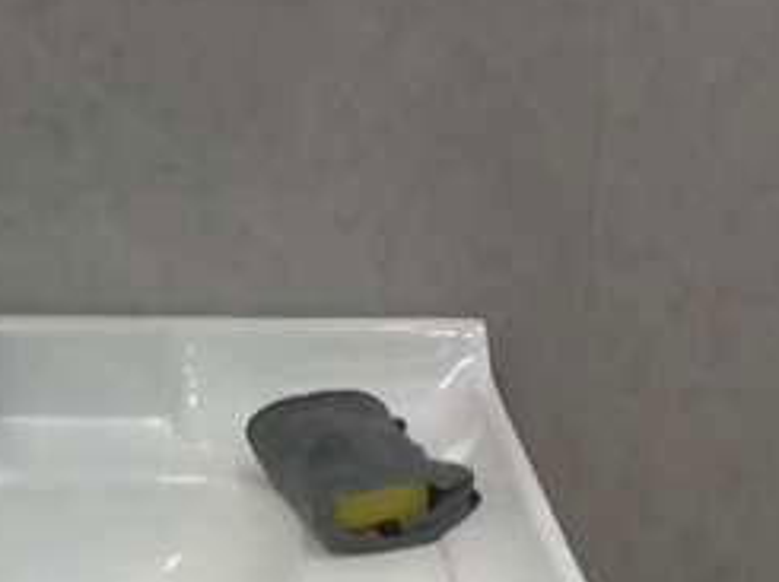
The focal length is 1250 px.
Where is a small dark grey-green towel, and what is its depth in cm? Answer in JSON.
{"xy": [329, 446], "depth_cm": 73.9}
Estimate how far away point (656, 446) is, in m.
1.001
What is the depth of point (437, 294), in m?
0.933
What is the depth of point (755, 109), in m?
0.937
